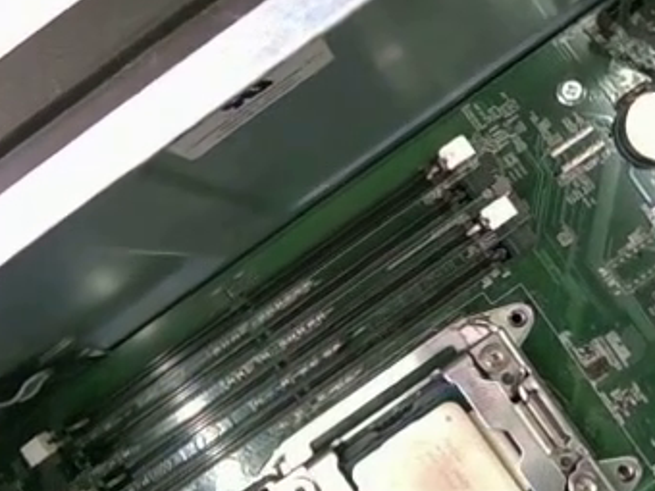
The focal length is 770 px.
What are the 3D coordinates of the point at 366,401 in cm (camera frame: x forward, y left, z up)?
(22.8, -1.2, -4.7)

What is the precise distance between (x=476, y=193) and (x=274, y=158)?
7.3 cm

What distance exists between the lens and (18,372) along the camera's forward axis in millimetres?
211

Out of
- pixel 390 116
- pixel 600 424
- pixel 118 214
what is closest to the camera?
pixel 118 214

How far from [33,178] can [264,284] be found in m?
0.148

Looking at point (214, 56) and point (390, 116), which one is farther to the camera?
point (390, 116)

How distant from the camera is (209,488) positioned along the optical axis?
23.6 cm

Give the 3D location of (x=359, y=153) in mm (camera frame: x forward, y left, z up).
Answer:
(218, -9, 26)

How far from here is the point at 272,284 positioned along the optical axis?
233 millimetres

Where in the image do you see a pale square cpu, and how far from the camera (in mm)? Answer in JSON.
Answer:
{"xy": [440, 470], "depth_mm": 219}

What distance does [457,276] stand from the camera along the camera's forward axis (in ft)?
0.733

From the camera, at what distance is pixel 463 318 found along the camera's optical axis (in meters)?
0.223

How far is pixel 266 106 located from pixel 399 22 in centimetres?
2.7

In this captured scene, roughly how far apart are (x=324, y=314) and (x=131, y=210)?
0.103 metres

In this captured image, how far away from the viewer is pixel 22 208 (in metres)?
0.088

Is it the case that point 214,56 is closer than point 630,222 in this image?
Yes

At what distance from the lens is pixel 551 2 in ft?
0.631

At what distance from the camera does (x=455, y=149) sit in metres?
0.209
